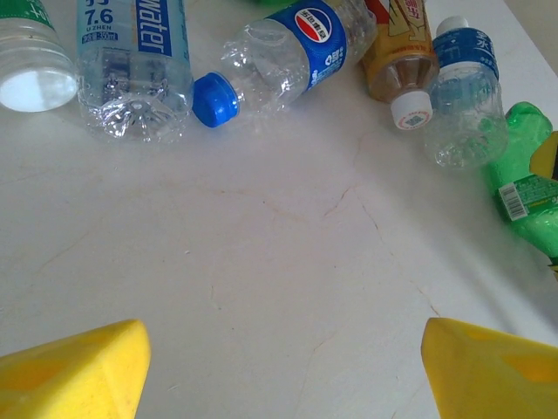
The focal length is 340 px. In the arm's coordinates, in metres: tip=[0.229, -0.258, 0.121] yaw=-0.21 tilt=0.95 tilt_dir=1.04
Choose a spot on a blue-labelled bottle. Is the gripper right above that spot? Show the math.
Blue-labelled bottle: at (282, 54)
Going straight down, the gripper lands at: (204, 351)
Gap right in the image ≈ 0.022 m
Gap up in the image ≈ 0.169 m
Image right, in the arm's axes = (cos(yaw), sin(yaw)) = (cos(-0.21), sin(-0.21)) = (0.978, -0.208)
Image up, in the arm's axes = (-sin(yaw), cos(yaw)) = (0.208, 0.978)
Move = gap right × image right + gap up × image up = 0.022 × (0.978, -0.208) + 0.169 × (0.208, 0.978) = (0.057, 0.161) m
New position = tip + move = (0.229, -0.258) + (0.057, 0.161) = (0.286, -0.097) m
Distance to move = √(0.057² + 0.161²) = 0.171 m
Lined up (within 0.02 m)? 0.171 ≥ 0.02, so no
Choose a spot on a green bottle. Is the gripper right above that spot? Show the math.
Green bottle: at (526, 196)
Going straight down, the gripper lands at: (204, 351)
Gap right in the image ≈ 0.256 m
Gap up in the image ≈ 0.123 m
Image right, in the arm's axes = (cos(yaw), sin(yaw)) = (cos(-0.21), sin(-0.21)) = (0.978, -0.208)
Image up, in the arm's axes = (-sin(yaw), cos(yaw)) = (0.208, 0.978)
Move = gap right × image right + gap up × image up = 0.256 × (0.978, -0.208) + 0.123 × (0.208, 0.978) = (0.276, 0.067) m
New position = tip + move = (0.229, -0.258) + (0.276, 0.067) = (0.505, -0.191) m
Distance to move = √(0.276² + 0.067²) = 0.284 m
Lined up (within 0.02 m)? 0.284 ≥ 0.02, so no
